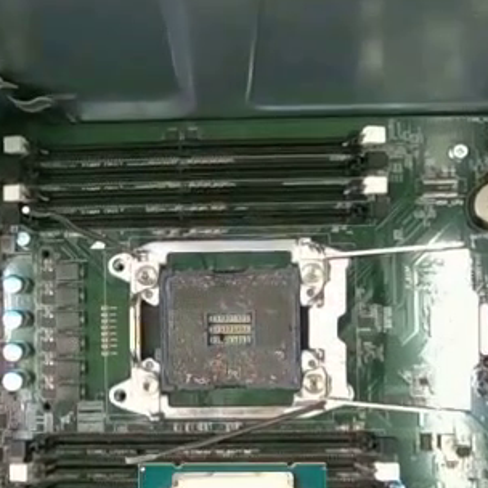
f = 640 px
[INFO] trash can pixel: not in frame
[INFO] open cpu socket pixel: 230,333
